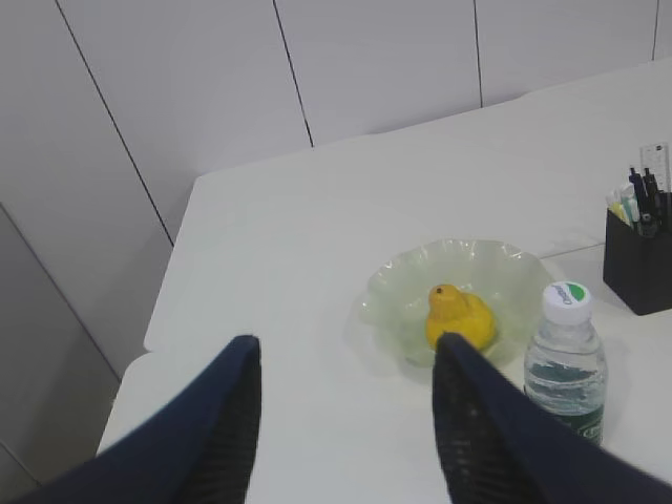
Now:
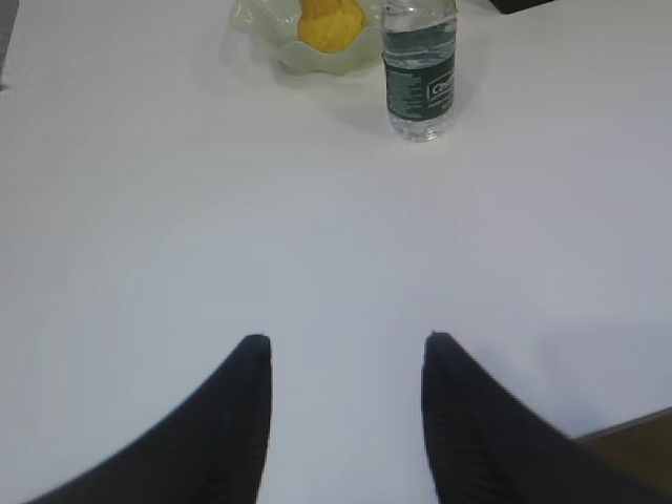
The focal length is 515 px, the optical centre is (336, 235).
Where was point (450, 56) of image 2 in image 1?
[601, 403]
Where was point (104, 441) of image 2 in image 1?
out of view
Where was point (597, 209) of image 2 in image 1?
out of view
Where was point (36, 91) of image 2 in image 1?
[174, 359]
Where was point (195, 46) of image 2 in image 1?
[322, 322]
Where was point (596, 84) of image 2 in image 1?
out of view
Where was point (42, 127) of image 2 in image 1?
hidden
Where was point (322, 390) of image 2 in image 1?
out of view
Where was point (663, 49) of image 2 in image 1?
out of view
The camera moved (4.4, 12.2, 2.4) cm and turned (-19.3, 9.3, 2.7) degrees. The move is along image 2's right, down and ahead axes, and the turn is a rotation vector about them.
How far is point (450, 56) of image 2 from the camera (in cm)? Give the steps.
In image 1: (601, 403)
Lens distortion: small
Corrected for the turn = (601, 403) rotated by (19.3, -9.3, -2.7) degrees = (496, 210)
Parallax in y = 210 − 56 = 154 px
Pixels from centre = 210 − 235 = -25 px
Depth = (focal length × move down − pixels from centre × move ahead) / parallax = (515 × 12.2 − (-25) × 2.4) / 154 = (6283 − (-60)) / 154 = 6343 / 154 = 41.2 cm
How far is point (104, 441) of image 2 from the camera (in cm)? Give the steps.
In image 1: out of view, so can't triangulate
Depth ≈ 35.3 cm
